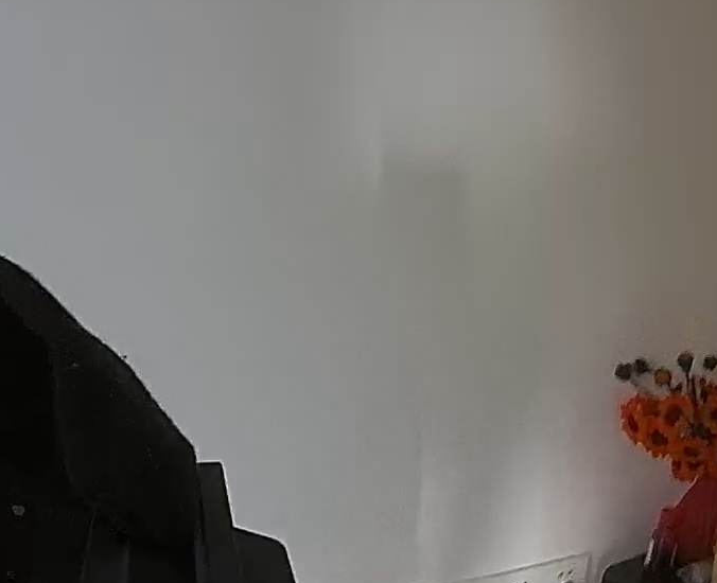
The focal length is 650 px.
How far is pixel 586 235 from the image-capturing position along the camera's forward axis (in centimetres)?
87.9

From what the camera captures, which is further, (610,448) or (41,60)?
(610,448)

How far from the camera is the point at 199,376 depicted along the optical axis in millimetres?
746

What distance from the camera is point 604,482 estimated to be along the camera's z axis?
89.7 cm

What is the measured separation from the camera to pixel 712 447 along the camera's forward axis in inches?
34.50

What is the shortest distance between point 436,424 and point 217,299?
0.319 meters

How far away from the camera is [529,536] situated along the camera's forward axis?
2.846 feet

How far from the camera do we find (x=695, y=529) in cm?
87.7

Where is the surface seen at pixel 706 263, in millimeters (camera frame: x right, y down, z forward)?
(576, -45, 951)

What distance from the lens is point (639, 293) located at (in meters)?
0.907

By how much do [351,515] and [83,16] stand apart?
0.704 meters

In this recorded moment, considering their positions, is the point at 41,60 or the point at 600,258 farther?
the point at 600,258

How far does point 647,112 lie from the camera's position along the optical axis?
2.990ft

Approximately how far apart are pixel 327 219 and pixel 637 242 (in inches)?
18.71

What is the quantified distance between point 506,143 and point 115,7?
524 mm

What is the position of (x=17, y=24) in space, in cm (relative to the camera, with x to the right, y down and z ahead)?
(-39.3, -33.3, 66.7)

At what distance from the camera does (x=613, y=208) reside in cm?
89.2

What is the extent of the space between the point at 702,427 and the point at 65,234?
93.2 centimetres

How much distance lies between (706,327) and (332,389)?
63.1 cm

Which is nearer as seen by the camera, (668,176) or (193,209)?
(193,209)

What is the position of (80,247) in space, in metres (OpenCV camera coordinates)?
(-0.319, -0.052, 0.705)
